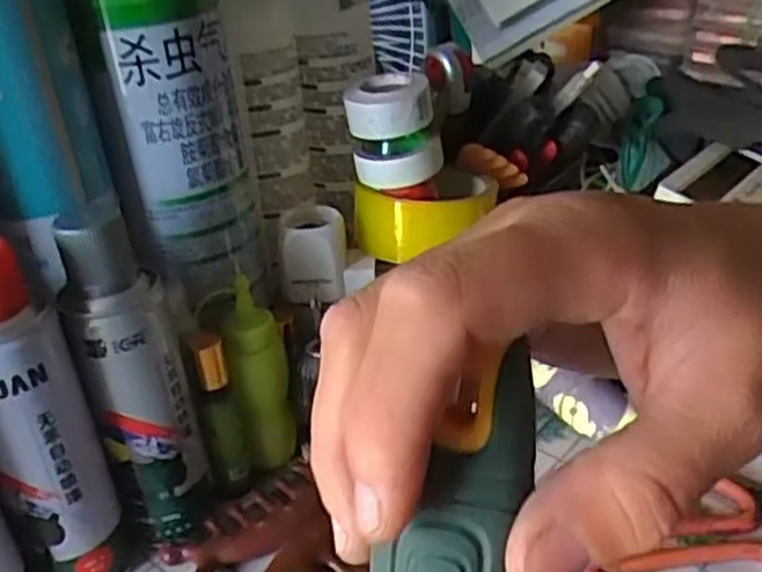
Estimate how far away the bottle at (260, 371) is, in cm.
46.4
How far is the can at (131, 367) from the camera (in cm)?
42.1
